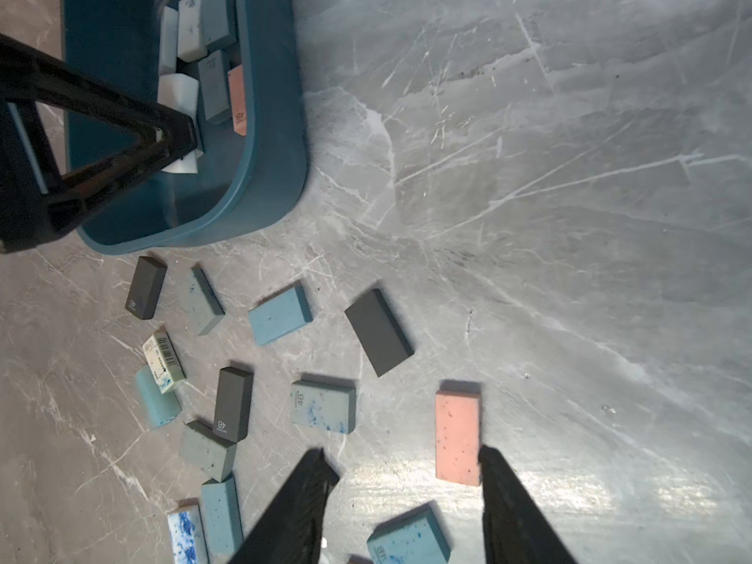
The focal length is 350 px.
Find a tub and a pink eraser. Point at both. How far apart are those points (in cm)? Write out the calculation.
Tub: pixel (272, 128), depth ≈ 19.8 cm
Pink eraser: pixel (459, 434), depth ≈ 19.3 cm
Offset across the image ≈ 19.0 cm
Depth offset = 19.8 - 19.3 = 0.5 cm
Straight-line distance = √(offset across the image² + depth offset²) = √(19.0² + 0.5²) = 19.0 cm
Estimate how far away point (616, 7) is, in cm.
18.2
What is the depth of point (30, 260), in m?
0.37
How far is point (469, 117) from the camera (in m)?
0.21
